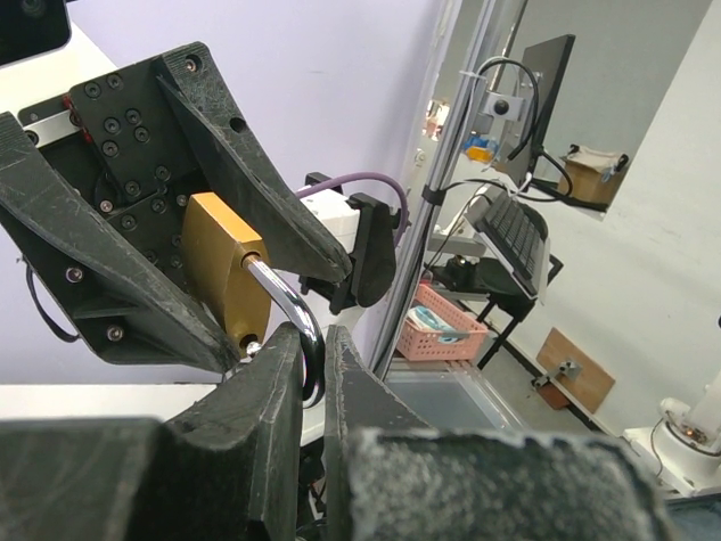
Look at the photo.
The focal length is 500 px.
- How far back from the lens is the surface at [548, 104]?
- 67.0 cm
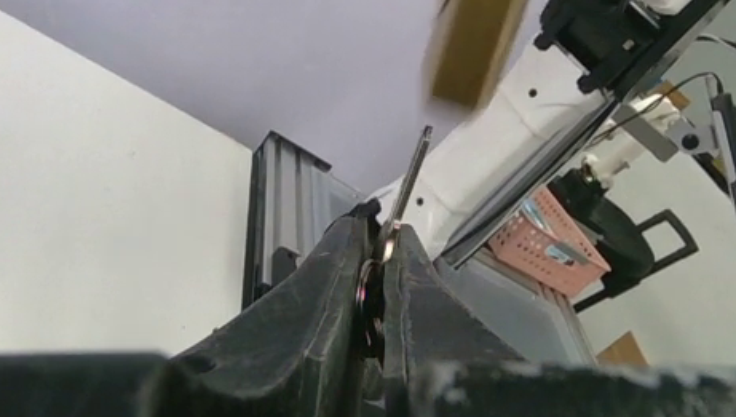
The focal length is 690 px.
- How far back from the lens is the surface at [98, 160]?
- 62.8 cm
